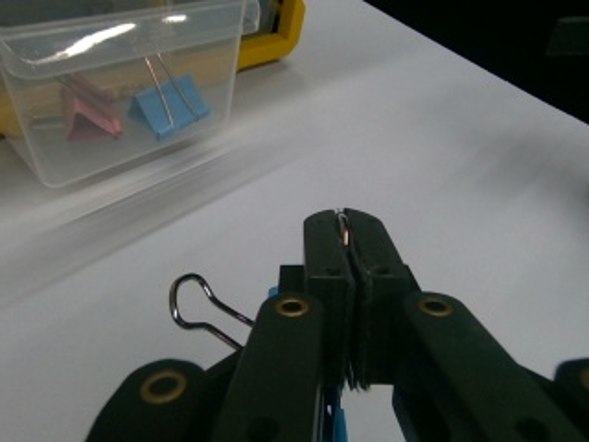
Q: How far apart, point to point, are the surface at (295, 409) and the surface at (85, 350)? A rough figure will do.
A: 157mm.
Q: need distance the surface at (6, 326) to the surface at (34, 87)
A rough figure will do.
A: 103mm.
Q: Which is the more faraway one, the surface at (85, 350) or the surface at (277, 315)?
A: The surface at (85, 350).
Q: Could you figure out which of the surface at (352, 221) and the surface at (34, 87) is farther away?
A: The surface at (34, 87).
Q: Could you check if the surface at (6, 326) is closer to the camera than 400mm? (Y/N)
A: Y.
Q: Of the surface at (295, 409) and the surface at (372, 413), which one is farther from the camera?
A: The surface at (372, 413).
